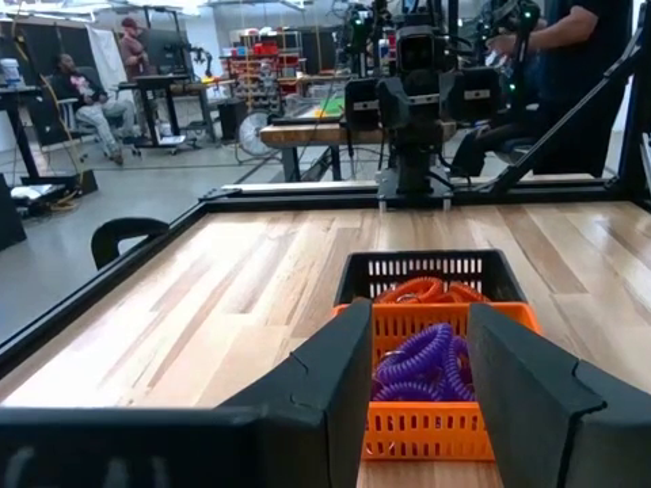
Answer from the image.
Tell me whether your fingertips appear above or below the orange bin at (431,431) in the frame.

Above.

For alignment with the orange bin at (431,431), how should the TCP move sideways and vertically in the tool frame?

2 cm right, then 14 cm down.

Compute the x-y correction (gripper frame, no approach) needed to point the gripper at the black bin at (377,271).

2 cm left, then 13 cm down.

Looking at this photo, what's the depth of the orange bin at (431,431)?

27 cm.

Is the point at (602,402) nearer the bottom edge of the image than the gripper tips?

Yes.

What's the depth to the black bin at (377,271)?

46 cm.

